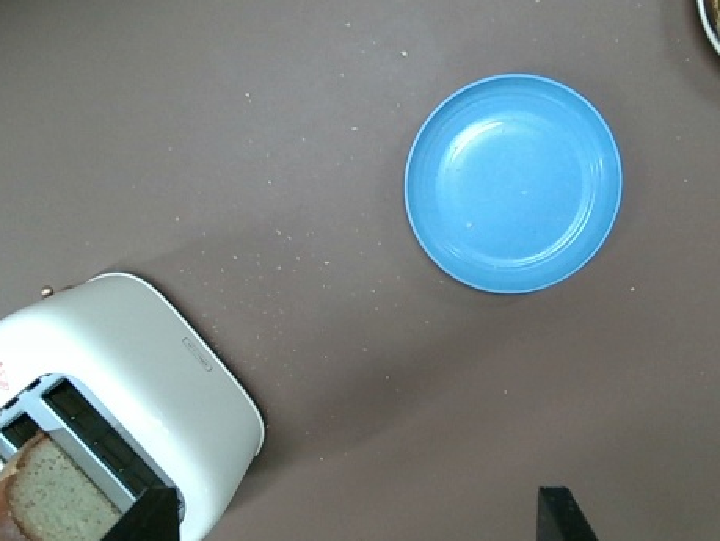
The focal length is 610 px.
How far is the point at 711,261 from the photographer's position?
0.567 m

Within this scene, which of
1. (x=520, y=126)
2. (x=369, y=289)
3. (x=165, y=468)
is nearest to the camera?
(x=165, y=468)

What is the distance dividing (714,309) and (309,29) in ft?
1.544

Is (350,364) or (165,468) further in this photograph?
(350,364)

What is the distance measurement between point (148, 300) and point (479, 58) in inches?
14.69

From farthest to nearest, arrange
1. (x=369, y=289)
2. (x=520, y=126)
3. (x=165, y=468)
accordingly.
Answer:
(x=369, y=289), (x=520, y=126), (x=165, y=468)

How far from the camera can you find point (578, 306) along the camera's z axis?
22.88 inches

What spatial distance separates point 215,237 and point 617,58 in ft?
1.344

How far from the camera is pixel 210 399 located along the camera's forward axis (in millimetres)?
534

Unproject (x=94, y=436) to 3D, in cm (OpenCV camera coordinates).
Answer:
(-19.7, 12.4, 46.4)

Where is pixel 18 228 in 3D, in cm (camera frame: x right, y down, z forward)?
(-32.4, -4.0, 59.5)

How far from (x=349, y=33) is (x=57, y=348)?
355mm

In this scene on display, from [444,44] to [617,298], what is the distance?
0.959ft

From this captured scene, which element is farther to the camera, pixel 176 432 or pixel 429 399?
pixel 429 399

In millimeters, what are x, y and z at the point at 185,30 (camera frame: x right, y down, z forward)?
(-156, -216, 556)

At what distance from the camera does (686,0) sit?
53.1 centimetres

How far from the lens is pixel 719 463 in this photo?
0.600 metres

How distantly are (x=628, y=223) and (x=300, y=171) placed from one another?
0.316 metres

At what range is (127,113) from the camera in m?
0.571

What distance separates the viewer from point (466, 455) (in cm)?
61.1

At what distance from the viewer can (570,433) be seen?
602 mm

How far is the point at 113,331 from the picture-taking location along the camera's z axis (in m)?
0.482

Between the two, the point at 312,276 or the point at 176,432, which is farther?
the point at 312,276
